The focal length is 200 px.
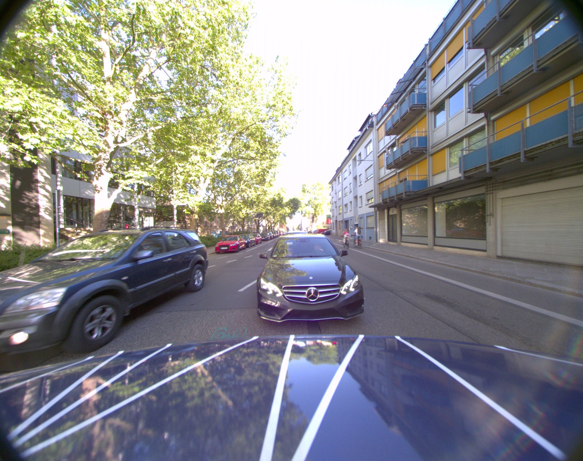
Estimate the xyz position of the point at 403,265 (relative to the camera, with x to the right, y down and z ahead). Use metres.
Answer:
(5.17, 1.54, 9.58)

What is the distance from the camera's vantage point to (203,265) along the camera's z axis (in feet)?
19.8

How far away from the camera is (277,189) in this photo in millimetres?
37201

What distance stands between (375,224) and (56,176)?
2708 cm

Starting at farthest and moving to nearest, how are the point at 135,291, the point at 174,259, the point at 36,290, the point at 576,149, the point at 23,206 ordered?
the point at 23,206 → the point at 576,149 → the point at 174,259 → the point at 135,291 → the point at 36,290

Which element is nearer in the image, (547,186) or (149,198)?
(547,186)

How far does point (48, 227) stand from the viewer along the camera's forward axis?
13923 millimetres

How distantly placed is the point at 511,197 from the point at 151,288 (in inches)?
493

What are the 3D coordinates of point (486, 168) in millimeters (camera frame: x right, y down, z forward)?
(7342, -2416, 7758)

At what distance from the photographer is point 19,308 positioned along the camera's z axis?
7.56 ft

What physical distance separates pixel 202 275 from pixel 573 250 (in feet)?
37.6

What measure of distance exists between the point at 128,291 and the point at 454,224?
2090 cm

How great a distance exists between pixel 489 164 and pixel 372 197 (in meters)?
15.5

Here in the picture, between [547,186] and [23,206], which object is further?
[23,206]

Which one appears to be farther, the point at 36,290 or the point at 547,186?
the point at 547,186

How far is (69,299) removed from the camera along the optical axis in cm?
258

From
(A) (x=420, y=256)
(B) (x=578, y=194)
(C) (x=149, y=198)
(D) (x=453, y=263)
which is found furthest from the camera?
(C) (x=149, y=198)

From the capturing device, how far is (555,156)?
5.87 meters

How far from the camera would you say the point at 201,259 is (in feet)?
19.2

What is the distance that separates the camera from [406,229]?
16.8 m

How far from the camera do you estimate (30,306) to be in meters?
2.36

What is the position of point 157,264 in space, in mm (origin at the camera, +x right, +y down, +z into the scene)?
(-2726, 642, 4120)

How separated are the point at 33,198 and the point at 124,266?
56.3ft
